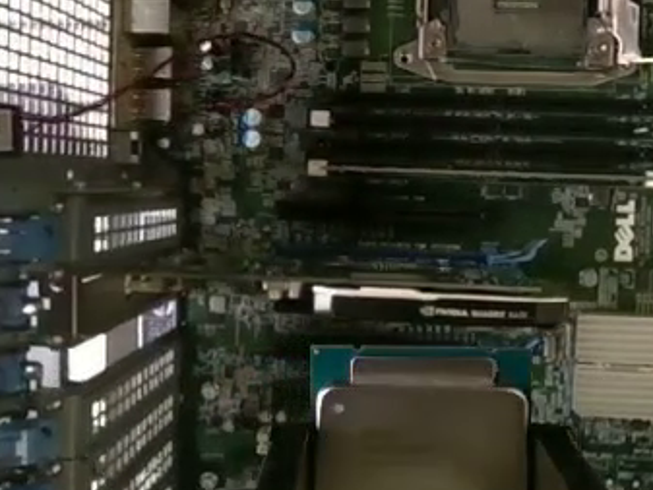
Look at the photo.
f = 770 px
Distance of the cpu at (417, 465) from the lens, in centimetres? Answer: 15.7 centimetres
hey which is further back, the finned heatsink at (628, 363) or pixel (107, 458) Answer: the finned heatsink at (628, 363)
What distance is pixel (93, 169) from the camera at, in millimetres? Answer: 294 millimetres
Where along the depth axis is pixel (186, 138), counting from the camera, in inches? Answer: 13.4 inches
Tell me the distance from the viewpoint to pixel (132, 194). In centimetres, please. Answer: 28.7 centimetres
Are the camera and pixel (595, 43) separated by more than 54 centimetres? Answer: no
